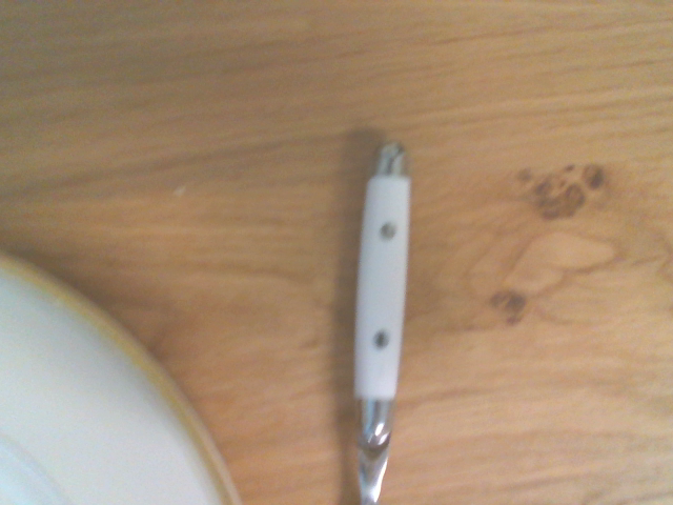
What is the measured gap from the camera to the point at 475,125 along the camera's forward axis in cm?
19.5

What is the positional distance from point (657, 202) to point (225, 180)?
0.131 meters

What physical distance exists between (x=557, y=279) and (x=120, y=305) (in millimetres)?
132

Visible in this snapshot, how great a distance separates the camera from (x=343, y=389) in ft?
0.630

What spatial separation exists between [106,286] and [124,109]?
54mm

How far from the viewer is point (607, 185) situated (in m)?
0.195

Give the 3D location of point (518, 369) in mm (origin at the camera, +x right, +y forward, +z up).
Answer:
(54, 192, -37)

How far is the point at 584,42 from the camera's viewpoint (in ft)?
0.644

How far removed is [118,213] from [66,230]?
16 millimetres

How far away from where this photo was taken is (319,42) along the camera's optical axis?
7.70 inches

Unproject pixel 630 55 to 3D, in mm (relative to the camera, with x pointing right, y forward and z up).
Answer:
(89, 196, 58)

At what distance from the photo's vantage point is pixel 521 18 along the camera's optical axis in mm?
196

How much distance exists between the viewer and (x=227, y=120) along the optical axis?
0.194m

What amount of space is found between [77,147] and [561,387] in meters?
0.162

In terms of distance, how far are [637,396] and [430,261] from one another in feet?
0.240

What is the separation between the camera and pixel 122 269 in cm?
19.2

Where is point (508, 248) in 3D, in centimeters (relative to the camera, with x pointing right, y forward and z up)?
(5.2, 19.3, -0.1)

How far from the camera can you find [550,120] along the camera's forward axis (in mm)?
195
